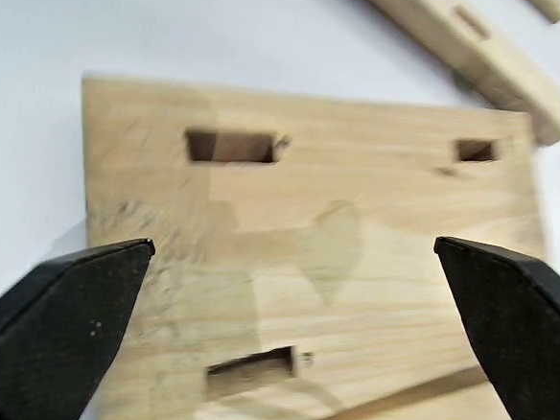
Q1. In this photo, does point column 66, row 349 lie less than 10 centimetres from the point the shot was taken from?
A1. Yes.

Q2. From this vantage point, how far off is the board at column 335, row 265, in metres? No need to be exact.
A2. The camera sees the board at column 335, row 265 at a depth of 0.13 metres.

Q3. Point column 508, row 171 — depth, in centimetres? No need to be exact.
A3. Along the camera's viewing axis, point column 508, row 171 is 17 centimetres out.

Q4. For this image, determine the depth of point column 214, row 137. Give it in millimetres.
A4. The distance from the camera to point column 214, row 137 is 125 millimetres.

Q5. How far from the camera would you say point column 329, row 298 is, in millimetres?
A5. The distance between the lens and point column 329, row 298 is 124 millimetres.

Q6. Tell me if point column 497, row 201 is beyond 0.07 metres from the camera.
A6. Yes.

